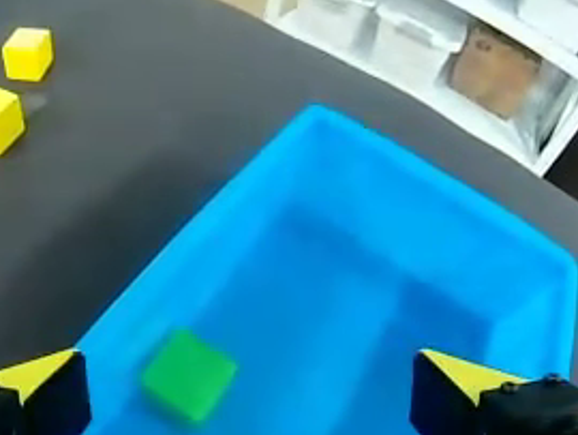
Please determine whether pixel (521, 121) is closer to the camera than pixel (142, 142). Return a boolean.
false
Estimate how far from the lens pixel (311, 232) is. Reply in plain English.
It's 26.2 centimetres away.
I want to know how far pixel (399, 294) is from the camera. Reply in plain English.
Its depth is about 25.0 centimetres.
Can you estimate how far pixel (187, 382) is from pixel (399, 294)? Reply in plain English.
13.1 centimetres or so.
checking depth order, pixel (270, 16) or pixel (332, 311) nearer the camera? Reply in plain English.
Looks like pixel (332, 311).
